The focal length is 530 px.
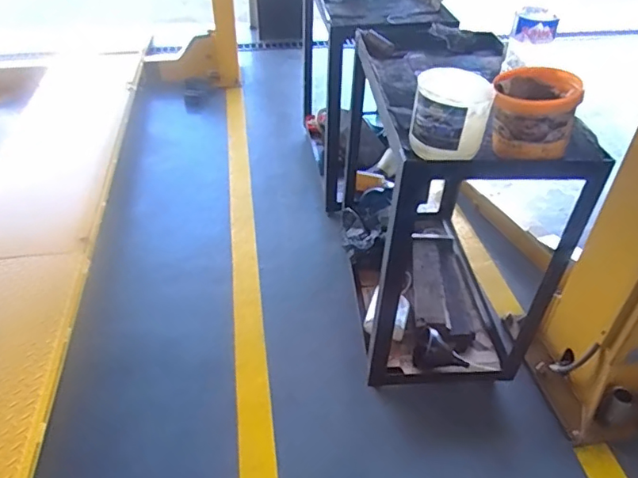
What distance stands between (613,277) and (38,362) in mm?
1674

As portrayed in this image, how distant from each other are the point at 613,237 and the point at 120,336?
5.362ft

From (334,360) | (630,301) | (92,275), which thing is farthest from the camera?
(92,275)

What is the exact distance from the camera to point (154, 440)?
163.2 centimetres

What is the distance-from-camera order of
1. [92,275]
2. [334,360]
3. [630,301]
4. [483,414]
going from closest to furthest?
[630,301], [483,414], [334,360], [92,275]

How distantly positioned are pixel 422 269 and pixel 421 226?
17.26 inches

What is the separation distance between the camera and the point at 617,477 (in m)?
1.448

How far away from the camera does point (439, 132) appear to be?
1.156 meters

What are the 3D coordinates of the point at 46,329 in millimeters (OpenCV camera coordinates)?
(-861, 287, 1662)

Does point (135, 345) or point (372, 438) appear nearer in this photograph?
point (372, 438)

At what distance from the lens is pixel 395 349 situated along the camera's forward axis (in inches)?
68.65

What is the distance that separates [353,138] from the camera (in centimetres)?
219.9

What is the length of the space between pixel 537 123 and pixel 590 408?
956mm

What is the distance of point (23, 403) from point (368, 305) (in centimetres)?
109.8

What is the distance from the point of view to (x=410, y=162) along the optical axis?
1143 millimetres

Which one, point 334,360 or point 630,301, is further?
point 334,360

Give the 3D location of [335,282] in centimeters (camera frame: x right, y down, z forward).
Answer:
(6.4, 16.6, 202.6)

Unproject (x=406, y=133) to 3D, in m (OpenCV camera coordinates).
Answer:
(0.215, -0.259, 1.288)

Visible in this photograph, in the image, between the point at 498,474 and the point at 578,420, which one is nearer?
the point at 498,474

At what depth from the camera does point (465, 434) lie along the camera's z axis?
150.1 cm

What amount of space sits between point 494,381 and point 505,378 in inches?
1.45

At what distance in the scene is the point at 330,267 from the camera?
2094 mm

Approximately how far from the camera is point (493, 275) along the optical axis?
7.258 ft
